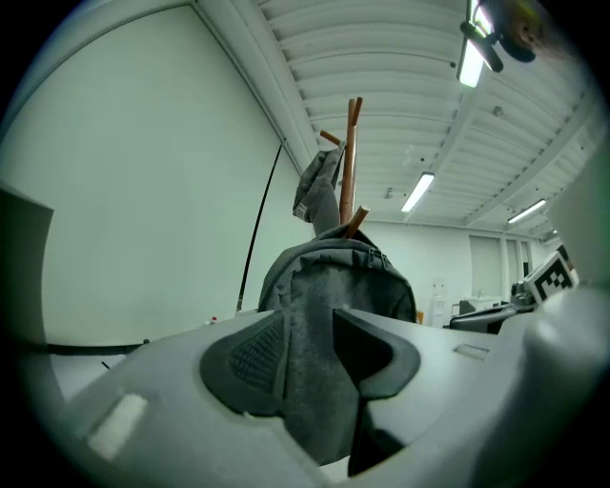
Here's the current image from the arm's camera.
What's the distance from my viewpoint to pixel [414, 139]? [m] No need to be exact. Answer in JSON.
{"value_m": 1.43}

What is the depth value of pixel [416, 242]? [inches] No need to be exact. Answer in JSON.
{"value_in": 123}

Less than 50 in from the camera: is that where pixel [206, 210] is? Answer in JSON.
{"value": true}

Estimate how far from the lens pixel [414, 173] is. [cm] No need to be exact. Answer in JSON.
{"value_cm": 202}

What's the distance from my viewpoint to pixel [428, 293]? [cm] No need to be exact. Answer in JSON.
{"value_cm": 272}

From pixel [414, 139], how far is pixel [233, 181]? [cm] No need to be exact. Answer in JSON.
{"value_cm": 224}

